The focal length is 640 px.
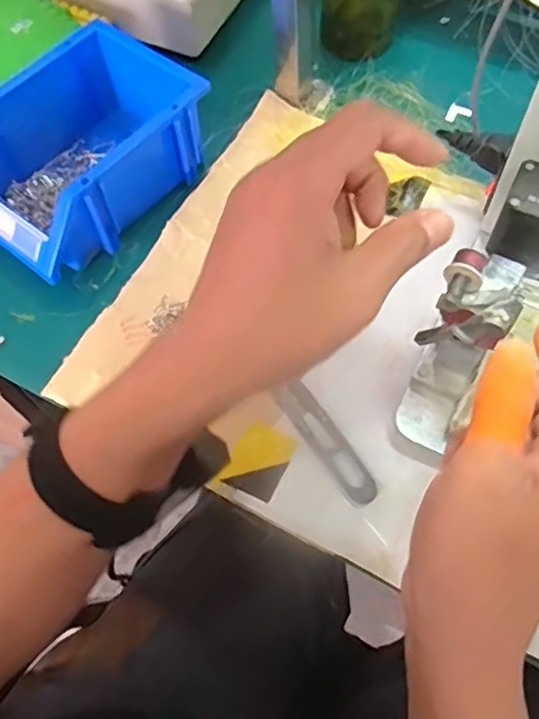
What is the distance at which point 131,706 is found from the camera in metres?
0.477

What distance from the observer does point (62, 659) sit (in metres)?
0.551

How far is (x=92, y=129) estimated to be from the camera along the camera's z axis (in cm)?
56.4

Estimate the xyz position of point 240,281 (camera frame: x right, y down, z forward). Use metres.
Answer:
(-0.011, -0.031, 0.254)

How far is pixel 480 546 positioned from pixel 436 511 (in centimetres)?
2.0

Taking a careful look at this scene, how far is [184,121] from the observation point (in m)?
0.475

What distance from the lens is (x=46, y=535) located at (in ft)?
0.959

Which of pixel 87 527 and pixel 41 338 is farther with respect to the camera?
pixel 41 338

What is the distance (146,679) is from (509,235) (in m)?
0.418

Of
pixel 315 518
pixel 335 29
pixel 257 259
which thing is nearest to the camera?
pixel 257 259

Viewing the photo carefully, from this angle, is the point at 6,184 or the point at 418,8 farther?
the point at 418,8

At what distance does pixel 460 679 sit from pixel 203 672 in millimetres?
314

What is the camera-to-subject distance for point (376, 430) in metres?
0.420

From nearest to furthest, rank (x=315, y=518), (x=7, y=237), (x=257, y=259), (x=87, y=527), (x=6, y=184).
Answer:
(x=257, y=259)
(x=87, y=527)
(x=315, y=518)
(x=7, y=237)
(x=6, y=184)

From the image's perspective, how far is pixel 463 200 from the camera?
50.1 cm

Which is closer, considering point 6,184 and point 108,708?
point 108,708

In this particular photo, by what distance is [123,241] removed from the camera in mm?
504

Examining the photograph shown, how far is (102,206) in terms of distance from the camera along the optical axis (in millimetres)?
462

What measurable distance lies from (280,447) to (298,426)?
19mm

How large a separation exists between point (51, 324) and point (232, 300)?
0.267 metres

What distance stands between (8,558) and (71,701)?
26.2 cm

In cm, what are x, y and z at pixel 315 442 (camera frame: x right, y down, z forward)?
(3.2, 5.5, 42.2)

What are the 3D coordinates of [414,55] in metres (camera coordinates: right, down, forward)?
(0.134, -0.279, 0.581)
